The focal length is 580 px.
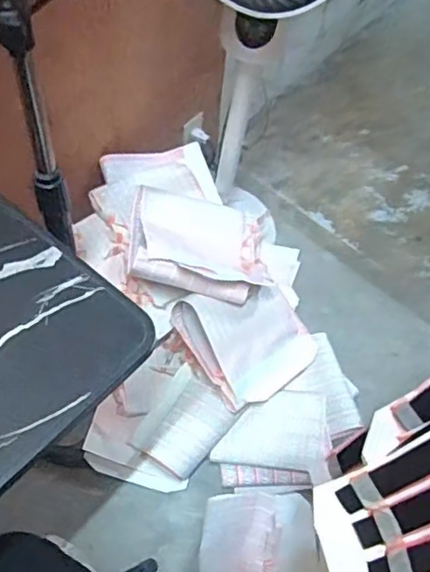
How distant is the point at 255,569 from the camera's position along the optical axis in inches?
27.01

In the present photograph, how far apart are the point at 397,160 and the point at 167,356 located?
830 mm

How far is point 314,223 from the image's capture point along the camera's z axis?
4.696 ft

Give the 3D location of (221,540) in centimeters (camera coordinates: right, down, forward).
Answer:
(1.0, 34.5, 75.6)

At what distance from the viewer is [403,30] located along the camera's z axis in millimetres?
1815

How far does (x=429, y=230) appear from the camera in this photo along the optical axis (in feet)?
4.70

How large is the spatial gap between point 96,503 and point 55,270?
64.7 centimetres

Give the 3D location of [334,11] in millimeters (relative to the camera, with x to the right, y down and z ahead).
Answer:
(285, -659, 1559)

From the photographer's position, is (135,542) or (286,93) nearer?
(135,542)

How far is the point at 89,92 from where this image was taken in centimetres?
100.7

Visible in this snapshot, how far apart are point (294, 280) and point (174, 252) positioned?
37.1 cm

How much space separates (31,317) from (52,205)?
1.008ft

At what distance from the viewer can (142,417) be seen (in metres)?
1.05

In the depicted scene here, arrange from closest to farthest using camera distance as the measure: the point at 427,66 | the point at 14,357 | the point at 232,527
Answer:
the point at 14,357, the point at 232,527, the point at 427,66

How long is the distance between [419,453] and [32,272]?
0.36m

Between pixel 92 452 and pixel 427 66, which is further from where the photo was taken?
pixel 427 66

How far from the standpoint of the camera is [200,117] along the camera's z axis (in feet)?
4.37

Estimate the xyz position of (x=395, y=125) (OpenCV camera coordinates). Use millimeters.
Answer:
(461, -405, 1624)

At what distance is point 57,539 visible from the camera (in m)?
0.97

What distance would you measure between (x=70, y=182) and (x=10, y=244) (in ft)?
1.88

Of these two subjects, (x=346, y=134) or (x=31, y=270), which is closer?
(x=31, y=270)

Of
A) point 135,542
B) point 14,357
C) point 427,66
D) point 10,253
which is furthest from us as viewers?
point 427,66

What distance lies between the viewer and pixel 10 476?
1.366 feet
